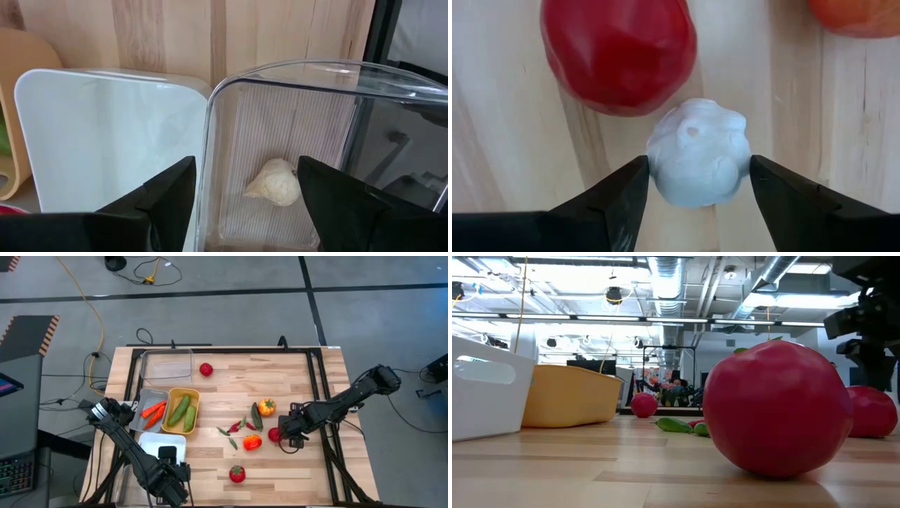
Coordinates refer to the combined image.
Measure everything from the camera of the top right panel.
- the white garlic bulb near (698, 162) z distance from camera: 9.9 cm
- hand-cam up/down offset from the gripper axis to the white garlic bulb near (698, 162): up 0.7 cm
